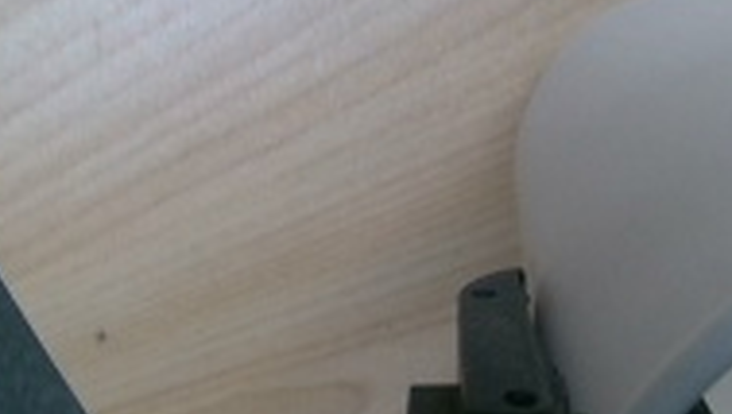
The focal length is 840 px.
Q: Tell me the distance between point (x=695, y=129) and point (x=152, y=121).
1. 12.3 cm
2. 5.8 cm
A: 1
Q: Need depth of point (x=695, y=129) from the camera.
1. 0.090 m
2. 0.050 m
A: 1
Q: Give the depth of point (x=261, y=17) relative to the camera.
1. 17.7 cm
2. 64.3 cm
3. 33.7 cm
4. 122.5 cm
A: 1
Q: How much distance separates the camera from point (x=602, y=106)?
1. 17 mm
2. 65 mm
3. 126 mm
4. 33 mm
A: 3
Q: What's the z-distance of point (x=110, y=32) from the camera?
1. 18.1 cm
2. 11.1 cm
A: 1
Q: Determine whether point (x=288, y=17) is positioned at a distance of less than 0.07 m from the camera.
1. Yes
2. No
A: 2
